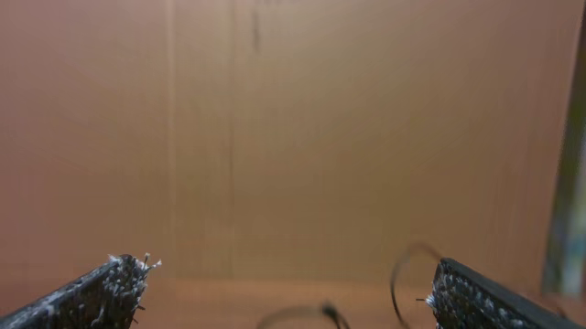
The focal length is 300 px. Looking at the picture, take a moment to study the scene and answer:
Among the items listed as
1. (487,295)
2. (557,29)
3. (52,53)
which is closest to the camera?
(487,295)

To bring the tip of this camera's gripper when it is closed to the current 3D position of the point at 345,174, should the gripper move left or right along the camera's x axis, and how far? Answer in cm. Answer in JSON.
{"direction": "right", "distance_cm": 11.9}

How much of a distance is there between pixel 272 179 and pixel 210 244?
0.211m

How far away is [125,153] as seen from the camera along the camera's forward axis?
67.7 centimetres

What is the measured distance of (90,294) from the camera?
2.78 inches

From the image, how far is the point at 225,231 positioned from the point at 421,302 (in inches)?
17.14

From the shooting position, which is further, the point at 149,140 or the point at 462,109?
the point at 149,140

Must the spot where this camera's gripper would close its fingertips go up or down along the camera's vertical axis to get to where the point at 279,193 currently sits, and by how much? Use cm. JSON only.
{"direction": "down", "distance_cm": 3.2}

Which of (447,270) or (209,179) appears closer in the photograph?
(447,270)

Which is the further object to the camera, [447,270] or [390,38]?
[390,38]

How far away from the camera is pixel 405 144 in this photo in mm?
621

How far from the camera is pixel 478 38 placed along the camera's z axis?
23.09 inches

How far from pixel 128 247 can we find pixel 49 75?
0.436 m

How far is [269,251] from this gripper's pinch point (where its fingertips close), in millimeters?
602

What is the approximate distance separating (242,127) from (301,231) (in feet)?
0.868

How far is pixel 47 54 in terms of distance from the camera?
670 millimetres

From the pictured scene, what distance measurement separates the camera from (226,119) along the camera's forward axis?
0.648 meters

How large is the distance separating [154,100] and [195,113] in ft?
0.326

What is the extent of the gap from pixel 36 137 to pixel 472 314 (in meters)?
0.897

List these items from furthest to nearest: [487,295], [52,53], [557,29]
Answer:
[52,53] > [557,29] > [487,295]

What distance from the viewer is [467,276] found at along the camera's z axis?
8.0 centimetres

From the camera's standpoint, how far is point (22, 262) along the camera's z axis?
0.728 meters

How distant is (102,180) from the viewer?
68.8cm

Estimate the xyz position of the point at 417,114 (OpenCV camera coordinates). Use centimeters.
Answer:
(26.4, -10.0, 61.2)

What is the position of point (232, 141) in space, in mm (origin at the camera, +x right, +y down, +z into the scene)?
(-128, -48, 652)

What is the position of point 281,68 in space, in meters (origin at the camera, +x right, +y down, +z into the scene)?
(-0.019, -0.201, 0.627)

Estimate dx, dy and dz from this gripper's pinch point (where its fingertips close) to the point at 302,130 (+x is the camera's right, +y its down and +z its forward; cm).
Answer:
(2.6, -10.5, 54.2)
